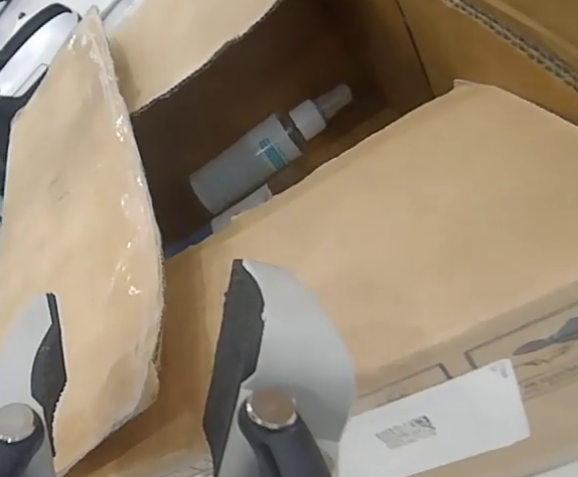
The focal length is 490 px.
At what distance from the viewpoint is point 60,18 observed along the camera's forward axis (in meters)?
2.071

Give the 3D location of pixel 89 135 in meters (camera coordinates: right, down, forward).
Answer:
(-0.101, -0.054, 0.237)

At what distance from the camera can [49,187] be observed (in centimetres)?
23.7

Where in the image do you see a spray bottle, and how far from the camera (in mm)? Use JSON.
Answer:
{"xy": [262, 151], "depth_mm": 348}

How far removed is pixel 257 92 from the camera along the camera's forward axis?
0.348 meters

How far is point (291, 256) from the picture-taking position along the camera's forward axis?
17.8cm

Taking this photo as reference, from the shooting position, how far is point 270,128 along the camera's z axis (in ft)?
1.151

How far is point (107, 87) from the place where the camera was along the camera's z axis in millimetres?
249

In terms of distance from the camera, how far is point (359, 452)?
0.574 ft

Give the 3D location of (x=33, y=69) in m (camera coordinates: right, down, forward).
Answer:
(-1.095, -0.749, 1.982)

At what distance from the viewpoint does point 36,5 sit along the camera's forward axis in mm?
3511
